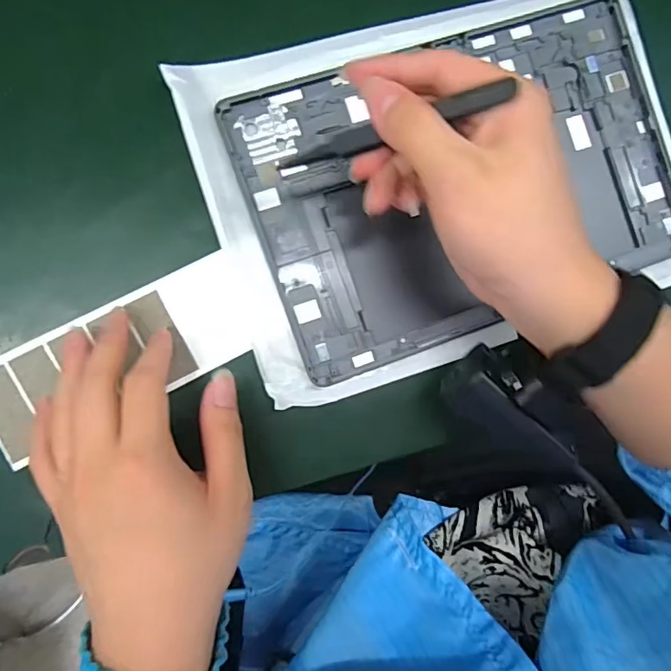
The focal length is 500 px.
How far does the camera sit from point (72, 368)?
25.7 cm

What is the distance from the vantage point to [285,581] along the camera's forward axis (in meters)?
0.38

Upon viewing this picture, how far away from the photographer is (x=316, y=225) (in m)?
0.29

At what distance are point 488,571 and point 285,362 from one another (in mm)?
170

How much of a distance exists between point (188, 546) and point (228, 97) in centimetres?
23.0

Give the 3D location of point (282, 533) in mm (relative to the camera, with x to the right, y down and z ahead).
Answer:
(-40, 153, 395)

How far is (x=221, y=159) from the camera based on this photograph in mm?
281

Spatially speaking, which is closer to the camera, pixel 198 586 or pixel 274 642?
pixel 198 586

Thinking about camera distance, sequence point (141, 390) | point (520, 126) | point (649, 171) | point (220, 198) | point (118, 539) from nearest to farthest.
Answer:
point (520, 126) < point (118, 539) < point (141, 390) < point (220, 198) < point (649, 171)

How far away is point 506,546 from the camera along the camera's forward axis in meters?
0.30

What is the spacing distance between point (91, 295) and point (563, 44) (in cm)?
31.7

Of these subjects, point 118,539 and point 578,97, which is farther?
point 578,97

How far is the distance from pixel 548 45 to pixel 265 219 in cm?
20.5

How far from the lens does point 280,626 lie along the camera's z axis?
0.37m

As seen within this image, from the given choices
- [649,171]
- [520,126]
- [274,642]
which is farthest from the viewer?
[274,642]

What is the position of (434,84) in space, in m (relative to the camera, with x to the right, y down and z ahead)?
(0.043, -0.108, 0.213)

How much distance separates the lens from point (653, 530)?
0.32m

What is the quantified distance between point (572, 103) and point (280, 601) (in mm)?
391

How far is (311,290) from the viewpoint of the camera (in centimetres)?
28.9

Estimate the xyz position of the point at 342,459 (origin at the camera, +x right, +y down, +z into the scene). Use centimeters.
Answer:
(0.5, 7.3, 29.8)

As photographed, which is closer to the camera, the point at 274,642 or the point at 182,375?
the point at 182,375

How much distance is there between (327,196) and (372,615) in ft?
0.77

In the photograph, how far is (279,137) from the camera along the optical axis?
0.947ft
